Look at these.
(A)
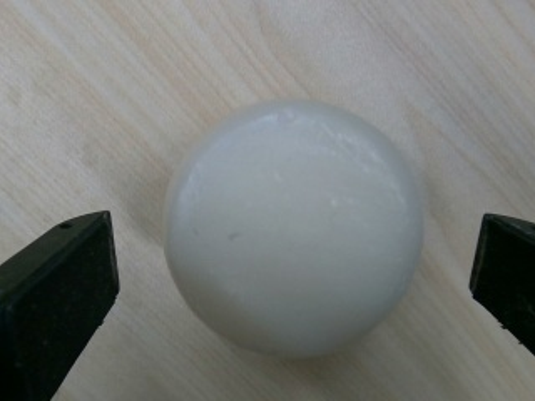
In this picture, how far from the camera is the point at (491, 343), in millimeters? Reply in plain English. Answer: Maybe 129 millimeters.
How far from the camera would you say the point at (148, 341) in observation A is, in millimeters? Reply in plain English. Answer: The point at (148, 341) in observation A sits about 123 millimeters away.
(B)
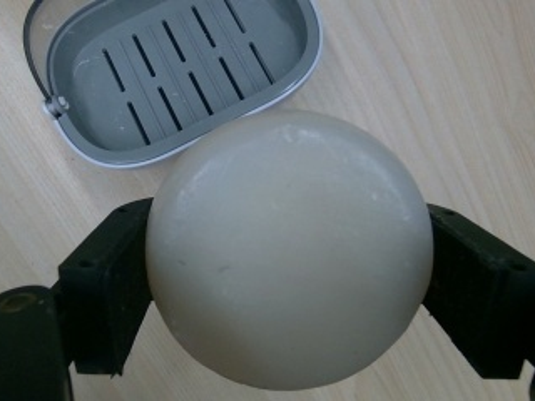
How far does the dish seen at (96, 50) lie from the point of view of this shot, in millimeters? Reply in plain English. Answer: 181 millimeters.
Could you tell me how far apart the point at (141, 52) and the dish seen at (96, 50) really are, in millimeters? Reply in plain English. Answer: roughly 23 millimeters
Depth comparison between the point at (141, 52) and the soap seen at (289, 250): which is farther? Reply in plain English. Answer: Probably the point at (141, 52).
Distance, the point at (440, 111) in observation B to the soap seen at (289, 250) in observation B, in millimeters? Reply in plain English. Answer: Approximately 202 millimeters.
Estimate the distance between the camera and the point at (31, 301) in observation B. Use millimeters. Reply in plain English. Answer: It's 62 millimeters away.
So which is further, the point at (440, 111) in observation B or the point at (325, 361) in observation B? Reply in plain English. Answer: The point at (440, 111) in observation B is more distant.
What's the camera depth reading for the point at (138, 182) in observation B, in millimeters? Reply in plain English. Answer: The point at (138, 182) in observation B sits about 211 millimeters away.
